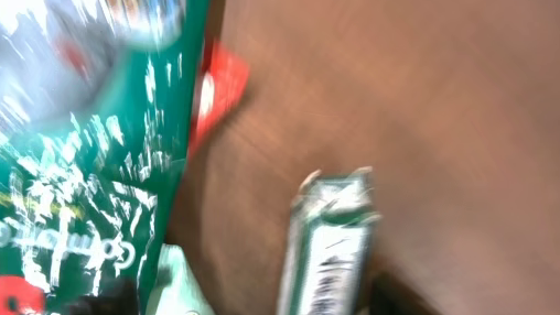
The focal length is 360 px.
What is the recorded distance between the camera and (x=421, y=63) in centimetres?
17.7

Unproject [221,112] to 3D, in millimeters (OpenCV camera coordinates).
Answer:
(-27, -20, 160)

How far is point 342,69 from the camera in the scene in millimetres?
172

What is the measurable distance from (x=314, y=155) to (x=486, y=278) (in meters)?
0.113

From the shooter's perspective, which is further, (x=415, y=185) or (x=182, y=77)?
(x=415, y=185)

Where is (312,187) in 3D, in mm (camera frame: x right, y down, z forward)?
(14, 13, 157)

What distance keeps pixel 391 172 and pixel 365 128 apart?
0.026m

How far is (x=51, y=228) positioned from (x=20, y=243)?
1.2 cm

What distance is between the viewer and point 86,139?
0.432 ft

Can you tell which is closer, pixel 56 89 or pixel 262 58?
pixel 56 89

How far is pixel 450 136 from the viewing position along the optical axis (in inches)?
7.16

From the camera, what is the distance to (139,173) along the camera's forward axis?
137 millimetres

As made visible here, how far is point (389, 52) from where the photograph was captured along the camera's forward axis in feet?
0.572

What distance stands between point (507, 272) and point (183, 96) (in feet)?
0.613

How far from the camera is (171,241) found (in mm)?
167

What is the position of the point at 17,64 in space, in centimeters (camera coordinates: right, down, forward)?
(-9.8, -3.5, 12.6)

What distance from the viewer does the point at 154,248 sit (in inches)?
5.38

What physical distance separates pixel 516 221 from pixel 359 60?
0.117 meters

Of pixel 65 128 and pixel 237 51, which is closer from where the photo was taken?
pixel 65 128

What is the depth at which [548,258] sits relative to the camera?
19.5cm

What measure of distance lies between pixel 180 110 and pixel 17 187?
6.8cm
